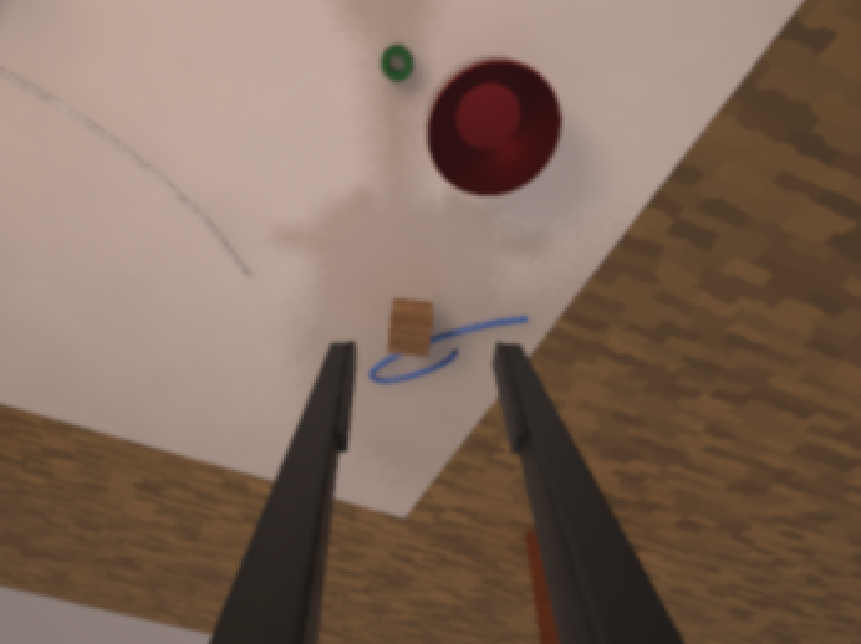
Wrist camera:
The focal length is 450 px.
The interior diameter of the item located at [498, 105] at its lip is 3.3 inches.
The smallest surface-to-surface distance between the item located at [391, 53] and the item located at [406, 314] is 7.4 inches.
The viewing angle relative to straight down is 38 deg.
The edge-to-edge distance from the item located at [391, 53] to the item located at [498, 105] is 1.1 inches.
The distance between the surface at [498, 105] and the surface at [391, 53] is 3.3 inches.
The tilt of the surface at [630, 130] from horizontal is 0 deg.
